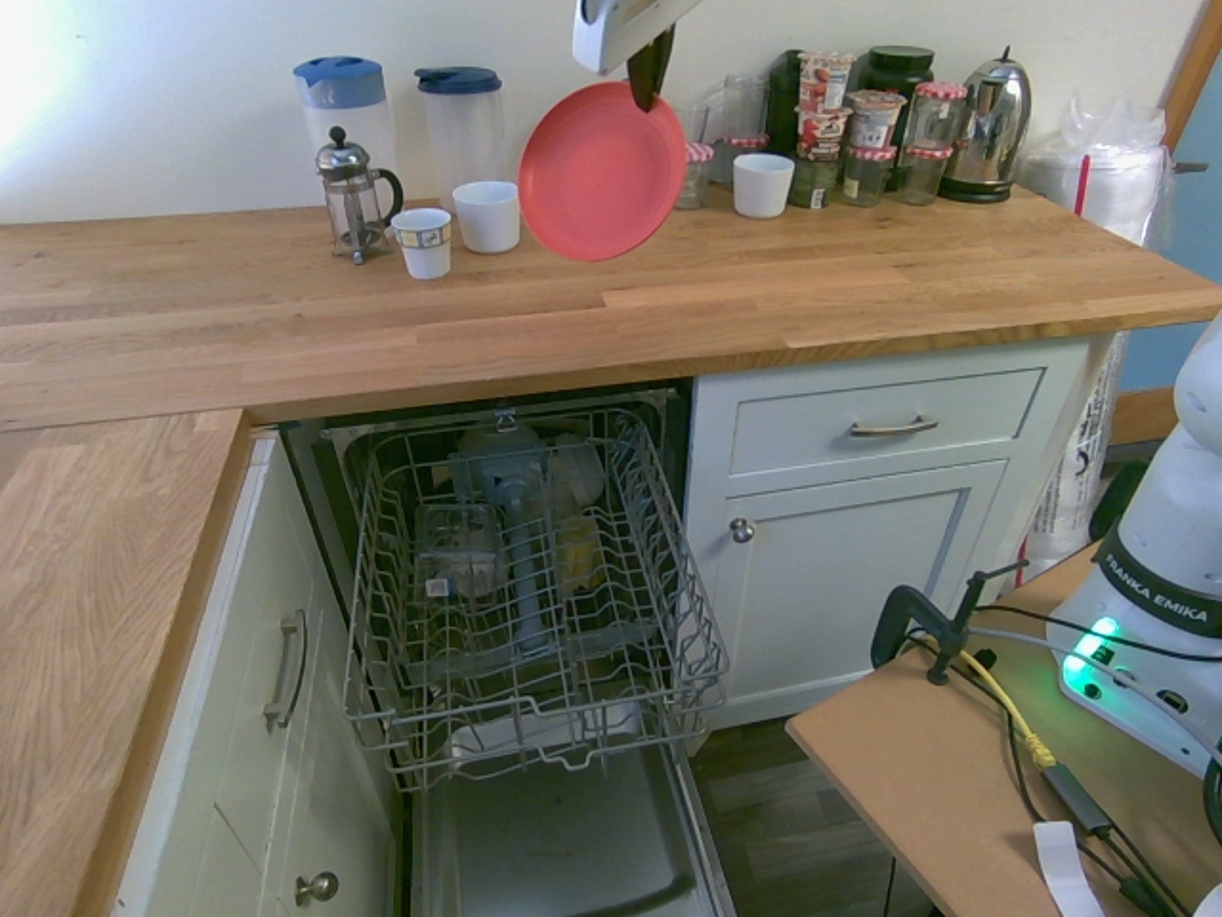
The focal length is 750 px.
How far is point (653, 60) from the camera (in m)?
0.742
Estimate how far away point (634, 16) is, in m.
0.656
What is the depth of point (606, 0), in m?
0.619
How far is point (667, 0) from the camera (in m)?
0.680
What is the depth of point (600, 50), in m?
0.651
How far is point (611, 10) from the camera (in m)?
0.625
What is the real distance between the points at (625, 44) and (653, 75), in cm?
9.6
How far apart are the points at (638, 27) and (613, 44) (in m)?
0.035
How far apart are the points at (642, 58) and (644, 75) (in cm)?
2.1
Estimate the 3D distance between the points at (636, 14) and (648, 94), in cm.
12.1
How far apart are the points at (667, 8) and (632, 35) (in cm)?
4.9
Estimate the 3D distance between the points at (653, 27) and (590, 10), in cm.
8.9
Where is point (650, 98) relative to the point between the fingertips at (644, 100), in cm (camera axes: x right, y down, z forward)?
0.5, 0.6, -1.6
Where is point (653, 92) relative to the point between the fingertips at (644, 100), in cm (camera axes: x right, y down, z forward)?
0.9, 0.0, -1.6
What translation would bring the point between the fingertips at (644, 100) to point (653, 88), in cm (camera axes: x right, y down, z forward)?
0.9, -0.1, -2.2
